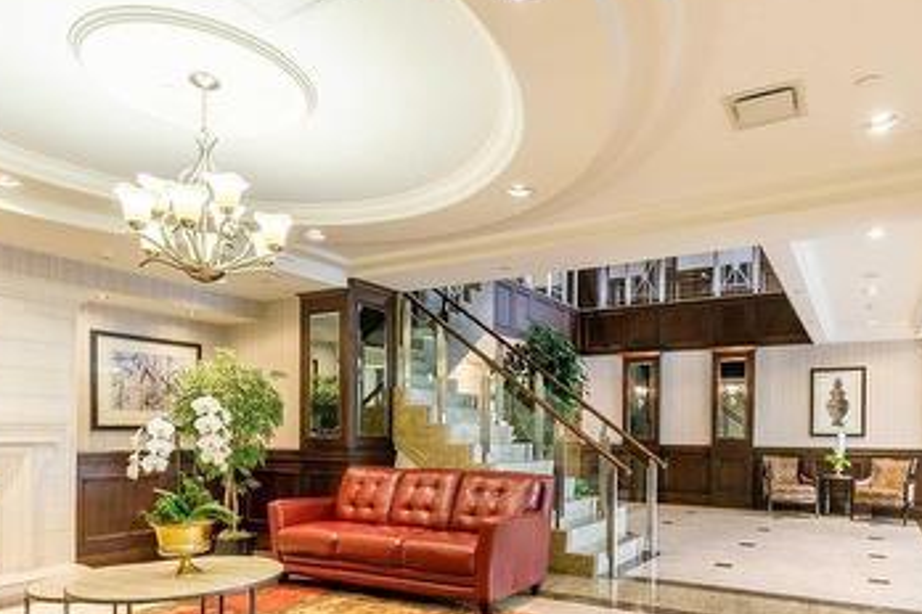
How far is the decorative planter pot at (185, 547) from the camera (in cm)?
340.8
